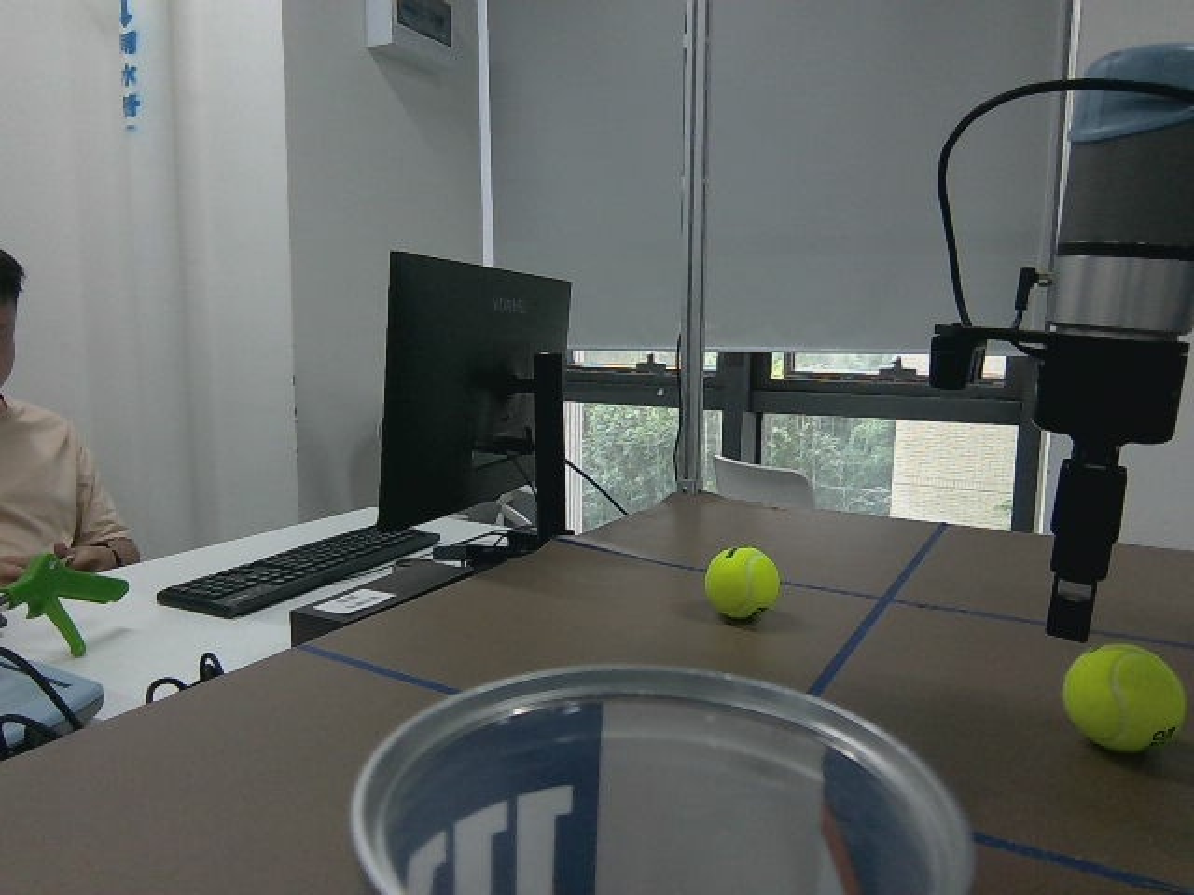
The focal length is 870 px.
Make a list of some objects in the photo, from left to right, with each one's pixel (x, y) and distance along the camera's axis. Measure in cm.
green clamp: [47, 578], 93.7 cm
black keyboard: [269, 580], 119.7 cm
black computer monitor: [472, 416], 112.6 cm
yellow tennis ball: [741, 582], 77.8 cm
yellow tennis ball: [1125, 698], 53.6 cm

